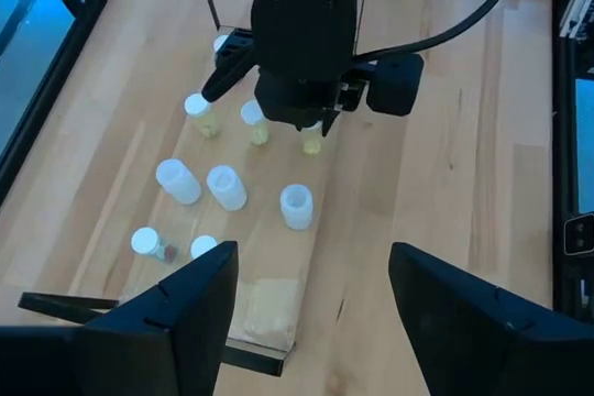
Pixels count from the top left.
I want a half-size crop that includes the white bottle seen at (176, 179). Which half do I discard, left or right?
a: left
b: right
b
If I tell the robot to shift its gripper rightward in the camera frame, will that help it reach the white bottle seen at (176, 179)?
a: no
b: yes
a
If the gripper pulled the small pale whitish plastic bottle seen at (198, 108) sideways toward itself, which way would the small pale whitish plastic bottle seen at (198, 108) slide, left or right, from the camera's view?
a: right
b: left
a
Zoomed in at the bottom of this image and scrolling up, which of the small pale whitish plastic bottle seen at (198, 108) or the white bottle seen at (176, 179) comes into view first?
a: the small pale whitish plastic bottle
b: the white bottle
b
